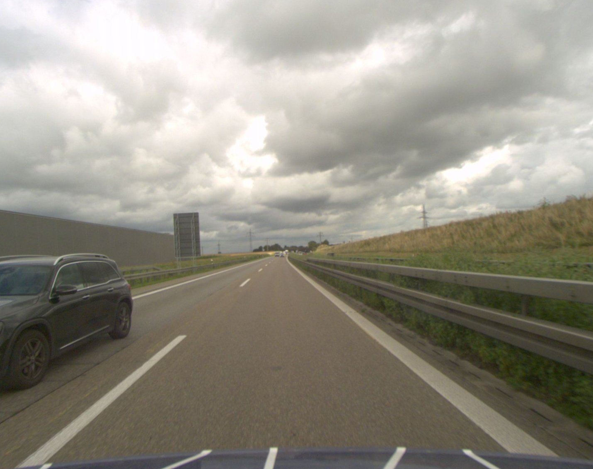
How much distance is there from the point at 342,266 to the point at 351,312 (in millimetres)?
5938

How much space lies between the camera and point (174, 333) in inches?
320

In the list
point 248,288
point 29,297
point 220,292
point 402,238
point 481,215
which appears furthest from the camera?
point 402,238

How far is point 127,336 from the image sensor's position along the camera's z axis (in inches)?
287

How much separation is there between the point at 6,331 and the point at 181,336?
12.9 ft

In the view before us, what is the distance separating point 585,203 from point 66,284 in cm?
4168

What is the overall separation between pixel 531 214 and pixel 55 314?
47.5 metres

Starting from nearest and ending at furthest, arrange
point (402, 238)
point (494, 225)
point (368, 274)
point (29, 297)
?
point (29, 297) < point (368, 274) < point (494, 225) < point (402, 238)

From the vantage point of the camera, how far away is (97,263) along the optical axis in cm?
699

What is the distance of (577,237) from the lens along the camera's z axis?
3126 cm

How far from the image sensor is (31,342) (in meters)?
4.39

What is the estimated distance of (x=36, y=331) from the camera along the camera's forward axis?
4.55 m

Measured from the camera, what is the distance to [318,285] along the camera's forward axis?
1874cm

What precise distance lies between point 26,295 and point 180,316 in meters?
4.60

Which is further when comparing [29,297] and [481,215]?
[481,215]

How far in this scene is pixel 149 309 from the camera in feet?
39.6

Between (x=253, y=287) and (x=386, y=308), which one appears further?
(x=253, y=287)

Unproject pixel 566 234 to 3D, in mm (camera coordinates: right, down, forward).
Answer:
(22035, 143, 32629)

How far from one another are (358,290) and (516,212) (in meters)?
43.0

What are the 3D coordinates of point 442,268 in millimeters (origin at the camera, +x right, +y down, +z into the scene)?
(2810, 695, 7535)

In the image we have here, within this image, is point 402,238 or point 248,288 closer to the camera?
point 248,288

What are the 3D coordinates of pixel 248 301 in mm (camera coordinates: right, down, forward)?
(-1752, 2420, 13242)

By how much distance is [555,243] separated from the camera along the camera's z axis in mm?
32651
